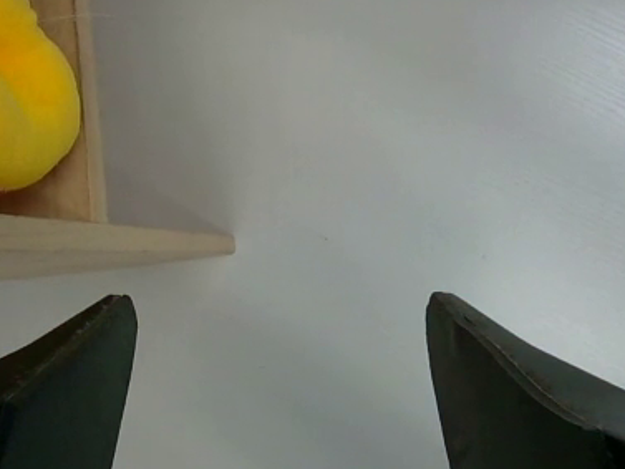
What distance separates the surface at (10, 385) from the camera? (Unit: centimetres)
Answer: 8.9 centimeters
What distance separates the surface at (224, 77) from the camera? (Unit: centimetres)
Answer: 52.1 centimeters
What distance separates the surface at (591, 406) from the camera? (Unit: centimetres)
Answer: 8.4 centimeters
